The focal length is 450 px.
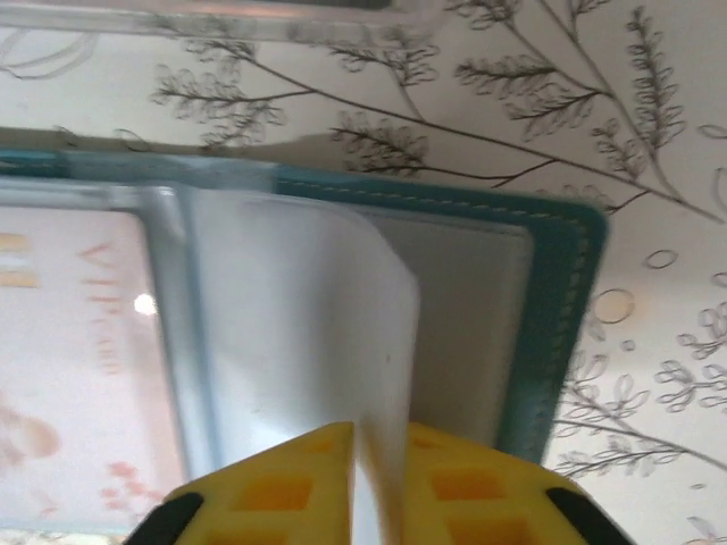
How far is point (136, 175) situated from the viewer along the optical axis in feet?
0.281

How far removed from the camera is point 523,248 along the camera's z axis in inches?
3.55

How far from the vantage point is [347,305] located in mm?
94

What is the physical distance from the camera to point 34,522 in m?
0.125

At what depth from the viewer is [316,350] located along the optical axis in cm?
9.8

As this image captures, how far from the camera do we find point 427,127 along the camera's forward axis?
0.084m

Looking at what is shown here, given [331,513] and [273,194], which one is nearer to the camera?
[331,513]

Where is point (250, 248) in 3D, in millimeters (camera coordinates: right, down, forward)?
(-24, -5, 90)

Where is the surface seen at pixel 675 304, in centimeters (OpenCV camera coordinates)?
(6.9, 0.7, 9.8)

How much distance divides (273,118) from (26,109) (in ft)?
0.158

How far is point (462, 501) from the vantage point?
0.199 feet

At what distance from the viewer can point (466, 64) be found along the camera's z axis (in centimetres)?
8.0

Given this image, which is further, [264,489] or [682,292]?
[682,292]

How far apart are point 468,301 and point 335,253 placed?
0.030 meters

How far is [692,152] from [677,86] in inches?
0.52

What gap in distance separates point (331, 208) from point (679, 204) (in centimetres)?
7.0

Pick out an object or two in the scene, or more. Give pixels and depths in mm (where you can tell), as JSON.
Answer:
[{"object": "pink card", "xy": [69, 363], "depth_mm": 100}, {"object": "box", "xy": [226, 15]}, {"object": "thin pale sheet", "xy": [308, 317], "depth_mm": 95}, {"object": "wallet", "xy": [568, 308], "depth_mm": 96}]
